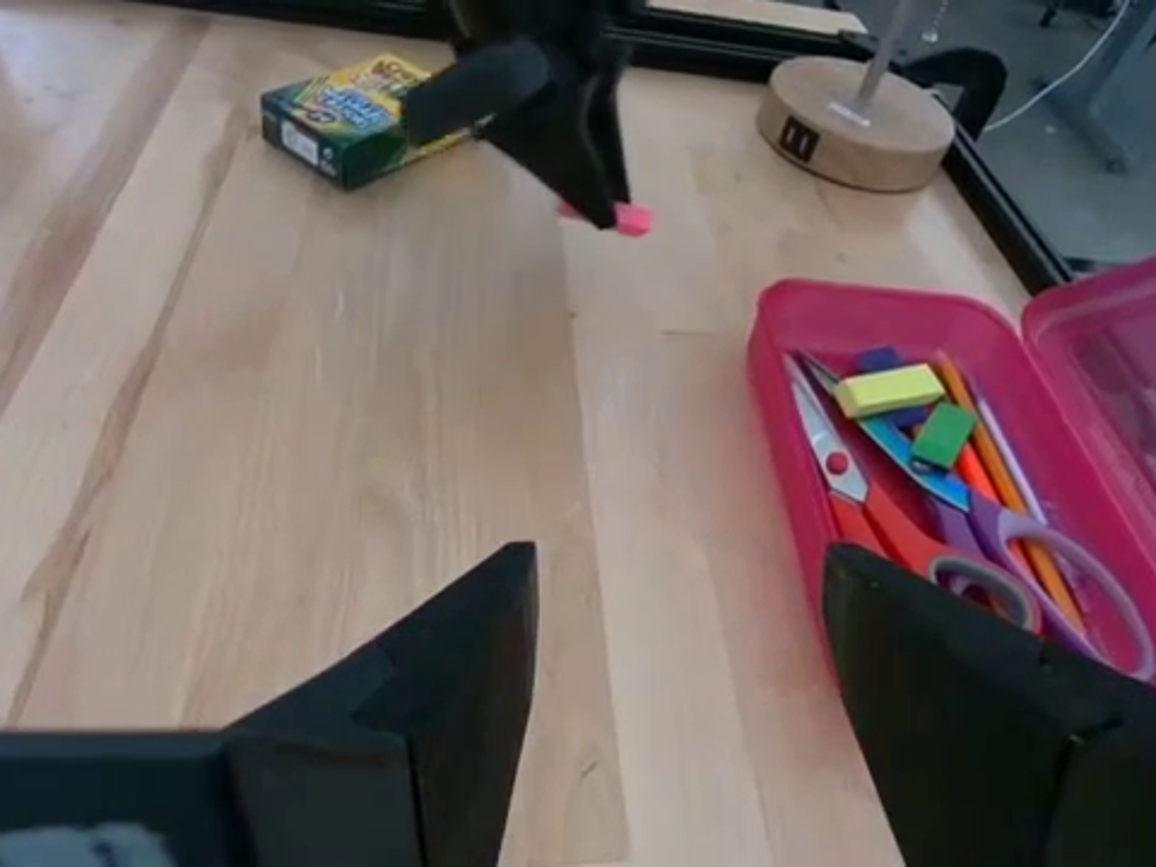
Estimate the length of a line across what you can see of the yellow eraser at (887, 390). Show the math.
Real size ≈ 5.0 cm
Edges: (838, 400), (937, 381)
Apparent size = sqrt((937 - 838)^2 + (400 - 381)^2) = 101 px
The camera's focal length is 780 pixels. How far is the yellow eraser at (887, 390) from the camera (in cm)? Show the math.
Distance from the camera = focal length * real size / apparent size = 780 * 5.0 / 101 = 38.6 cm
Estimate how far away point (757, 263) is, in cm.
46.3
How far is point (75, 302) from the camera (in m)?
0.351
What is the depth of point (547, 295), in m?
0.412
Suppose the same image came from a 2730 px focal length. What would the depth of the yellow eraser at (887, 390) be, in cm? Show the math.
Distance from the camera = focal length * real size / apparent size = 2730 * 5.0 / 101 = 135.1 cm
